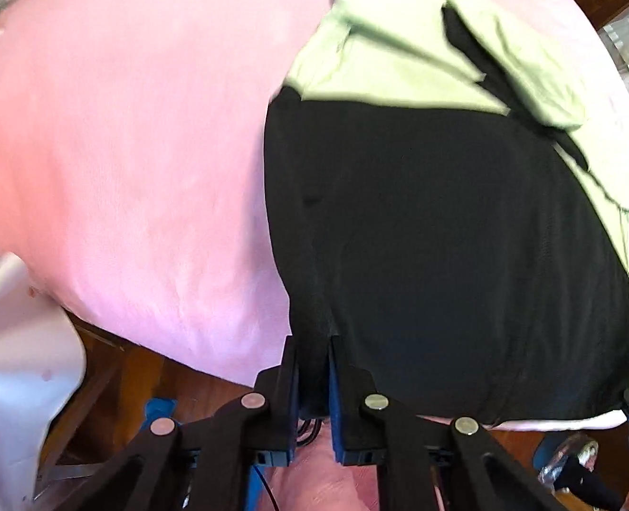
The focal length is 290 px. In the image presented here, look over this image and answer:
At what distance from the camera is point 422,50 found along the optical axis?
0.258 m

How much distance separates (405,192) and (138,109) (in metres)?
0.273

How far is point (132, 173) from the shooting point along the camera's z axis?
0.738ft

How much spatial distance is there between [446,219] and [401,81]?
15.6 centimetres

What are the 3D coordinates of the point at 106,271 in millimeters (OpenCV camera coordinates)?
(-192, 13, 220)

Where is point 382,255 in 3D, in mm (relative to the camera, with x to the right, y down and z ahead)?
(53, 0, 224)

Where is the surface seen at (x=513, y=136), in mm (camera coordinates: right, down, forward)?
(238, -146, 271)

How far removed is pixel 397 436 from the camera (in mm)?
63

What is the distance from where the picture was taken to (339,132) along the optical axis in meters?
0.243

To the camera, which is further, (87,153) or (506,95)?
(506,95)

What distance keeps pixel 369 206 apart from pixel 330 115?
0.094 meters

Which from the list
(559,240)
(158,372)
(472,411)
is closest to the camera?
(472,411)

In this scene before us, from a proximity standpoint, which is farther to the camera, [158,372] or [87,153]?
[158,372]

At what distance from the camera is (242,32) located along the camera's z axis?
0.258 metres

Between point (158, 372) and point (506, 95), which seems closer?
point (506, 95)

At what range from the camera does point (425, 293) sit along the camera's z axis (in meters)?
0.224

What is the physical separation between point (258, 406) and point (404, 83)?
313 millimetres

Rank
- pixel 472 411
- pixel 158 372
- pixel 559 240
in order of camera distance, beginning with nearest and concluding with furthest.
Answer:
pixel 472 411 → pixel 559 240 → pixel 158 372

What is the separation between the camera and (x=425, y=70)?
265 mm

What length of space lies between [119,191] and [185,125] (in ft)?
0.283

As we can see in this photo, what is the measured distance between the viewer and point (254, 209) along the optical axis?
9.17 inches

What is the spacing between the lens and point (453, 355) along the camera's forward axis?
22.1 cm

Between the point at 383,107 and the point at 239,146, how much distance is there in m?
0.141
